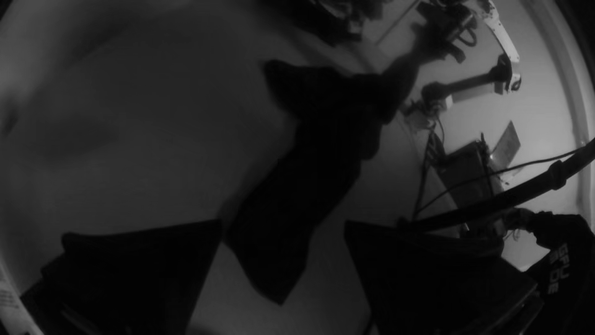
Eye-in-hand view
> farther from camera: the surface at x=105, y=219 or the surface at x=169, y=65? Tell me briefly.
The surface at x=169, y=65, I'd say.
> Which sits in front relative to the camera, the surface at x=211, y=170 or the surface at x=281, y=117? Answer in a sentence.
The closer one is the surface at x=211, y=170.
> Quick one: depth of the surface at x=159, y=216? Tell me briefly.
Approximately 23.9 cm.
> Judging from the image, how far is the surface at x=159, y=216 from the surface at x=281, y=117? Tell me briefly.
About 25.1 cm apart.
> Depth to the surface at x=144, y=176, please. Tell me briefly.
Depth: 24.9 cm.
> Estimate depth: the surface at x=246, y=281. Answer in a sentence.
It's roughly 24.9 cm from the lens.
